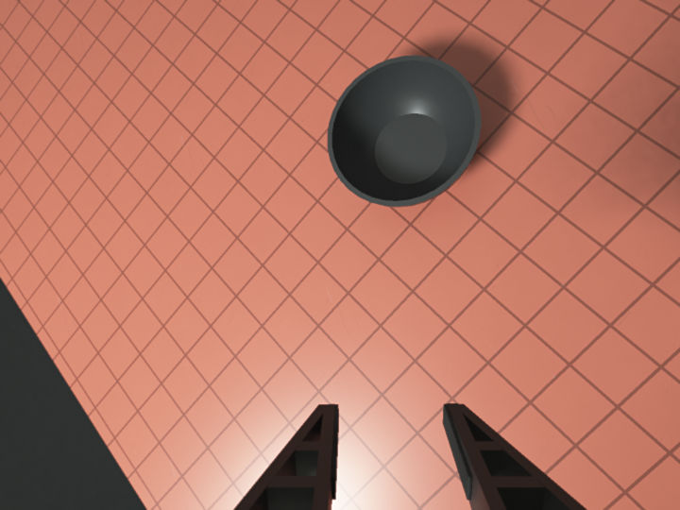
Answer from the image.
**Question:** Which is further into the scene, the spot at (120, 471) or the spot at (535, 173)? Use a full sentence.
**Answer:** In this photo, of the spot at (120, 471) and the spot at (535, 173), the more distant one is the spot at (120, 471).

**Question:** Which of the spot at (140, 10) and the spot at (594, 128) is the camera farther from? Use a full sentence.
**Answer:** Between the spot at (140, 10) and the spot at (594, 128), the more distant from the lens is the spot at (140, 10).

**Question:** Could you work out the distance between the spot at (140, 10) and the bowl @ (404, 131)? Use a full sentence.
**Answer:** As the crow flies, the spot at (140, 10) to the bowl @ (404, 131) is 0.261 meters.

